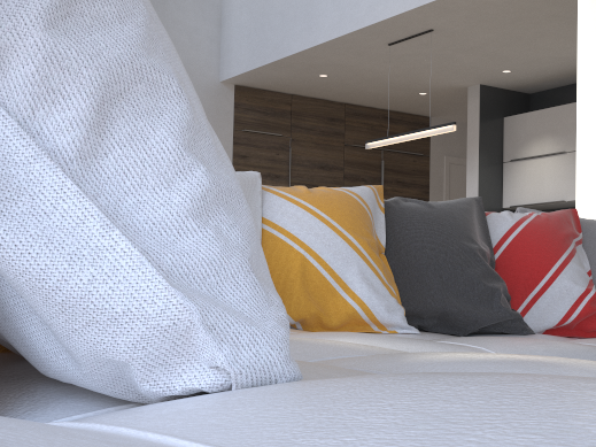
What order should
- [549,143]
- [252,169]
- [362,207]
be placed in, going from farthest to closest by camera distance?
[252,169], [549,143], [362,207]

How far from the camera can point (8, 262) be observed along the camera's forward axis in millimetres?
535

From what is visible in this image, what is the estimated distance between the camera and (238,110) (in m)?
9.03

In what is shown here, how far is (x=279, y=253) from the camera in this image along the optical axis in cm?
245

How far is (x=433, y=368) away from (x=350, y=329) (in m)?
1.54

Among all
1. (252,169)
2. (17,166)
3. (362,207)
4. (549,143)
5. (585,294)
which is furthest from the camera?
(252,169)

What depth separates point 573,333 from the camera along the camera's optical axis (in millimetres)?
2893

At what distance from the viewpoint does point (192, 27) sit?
883 centimetres

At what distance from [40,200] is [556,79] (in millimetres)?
8421

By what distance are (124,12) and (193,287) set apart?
18 cm

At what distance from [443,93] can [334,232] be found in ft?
22.6

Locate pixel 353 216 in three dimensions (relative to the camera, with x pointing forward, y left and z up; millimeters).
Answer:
(2578, -139, 17)

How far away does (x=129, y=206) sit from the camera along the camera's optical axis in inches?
23.0

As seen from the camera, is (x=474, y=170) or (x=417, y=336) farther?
(x=474, y=170)

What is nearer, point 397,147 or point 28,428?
point 28,428

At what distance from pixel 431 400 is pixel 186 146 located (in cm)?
27

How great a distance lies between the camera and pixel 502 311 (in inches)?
105

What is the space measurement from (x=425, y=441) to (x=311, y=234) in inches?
84.9

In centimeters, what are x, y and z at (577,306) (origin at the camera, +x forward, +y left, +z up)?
(287, -79, -23)

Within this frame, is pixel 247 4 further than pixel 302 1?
Yes

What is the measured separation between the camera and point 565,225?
3068 millimetres

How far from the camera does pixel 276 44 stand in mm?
8172

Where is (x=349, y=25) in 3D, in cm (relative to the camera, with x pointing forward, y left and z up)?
(732, -37, 141)
